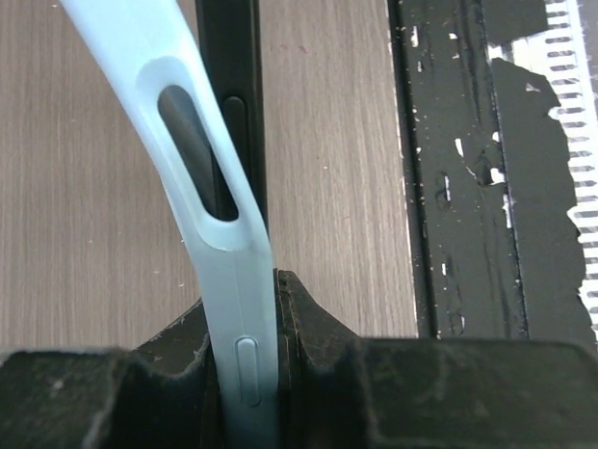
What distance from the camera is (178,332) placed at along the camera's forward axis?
8.6 cm

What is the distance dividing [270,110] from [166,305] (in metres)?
0.175

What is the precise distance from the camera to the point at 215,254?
0.207 feet

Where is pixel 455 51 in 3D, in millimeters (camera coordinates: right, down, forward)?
(119, -133, 329)

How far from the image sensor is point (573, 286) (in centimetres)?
29.9

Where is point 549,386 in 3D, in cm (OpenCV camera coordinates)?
(2.0, 1.3, 3.4)

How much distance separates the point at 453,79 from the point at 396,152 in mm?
71

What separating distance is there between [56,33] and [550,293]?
1.480 ft

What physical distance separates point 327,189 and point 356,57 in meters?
0.109

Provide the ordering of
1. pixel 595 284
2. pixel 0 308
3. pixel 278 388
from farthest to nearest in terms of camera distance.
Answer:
pixel 0 308 → pixel 595 284 → pixel 278 388

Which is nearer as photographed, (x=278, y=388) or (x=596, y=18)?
(x=278, y=388)

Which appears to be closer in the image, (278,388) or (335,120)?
(278,388)

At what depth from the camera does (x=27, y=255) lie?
0.328 metres

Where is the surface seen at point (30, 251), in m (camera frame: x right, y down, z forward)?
(-0.224, 0.023, 0.328)

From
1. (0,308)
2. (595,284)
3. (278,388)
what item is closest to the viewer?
(278,388)

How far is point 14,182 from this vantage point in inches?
13.29

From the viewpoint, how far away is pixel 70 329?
12.51 inches

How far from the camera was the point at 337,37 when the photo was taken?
0.338m

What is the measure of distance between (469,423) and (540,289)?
0.311 metres

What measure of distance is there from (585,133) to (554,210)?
0.062 meters

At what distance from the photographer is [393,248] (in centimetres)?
31.3

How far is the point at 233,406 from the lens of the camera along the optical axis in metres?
0.079

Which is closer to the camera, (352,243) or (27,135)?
(352,243)
